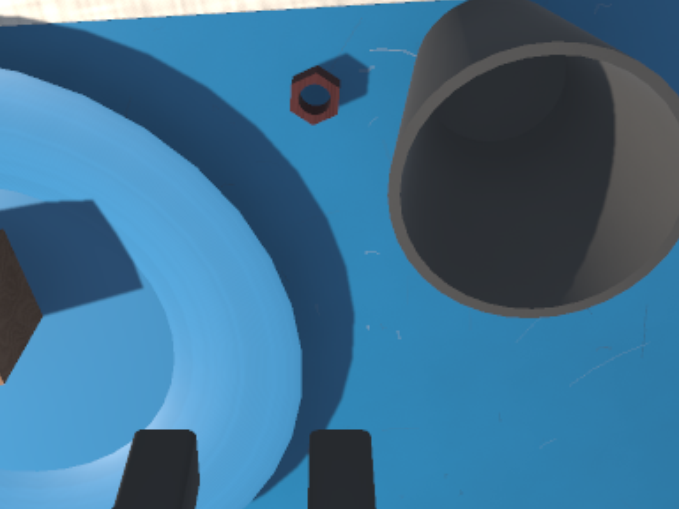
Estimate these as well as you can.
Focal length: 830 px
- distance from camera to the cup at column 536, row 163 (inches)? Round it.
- 11 in
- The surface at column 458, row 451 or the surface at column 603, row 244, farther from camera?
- the surface at column 458, row 451
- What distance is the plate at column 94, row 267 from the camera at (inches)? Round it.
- 12 in
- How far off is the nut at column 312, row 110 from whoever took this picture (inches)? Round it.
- 11 in
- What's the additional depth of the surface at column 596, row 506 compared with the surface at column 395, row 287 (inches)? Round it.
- 2 in
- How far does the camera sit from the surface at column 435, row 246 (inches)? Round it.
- 9 in
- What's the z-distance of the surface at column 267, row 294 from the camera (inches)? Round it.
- 12 in
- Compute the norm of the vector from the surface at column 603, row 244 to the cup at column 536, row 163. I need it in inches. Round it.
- 2 in
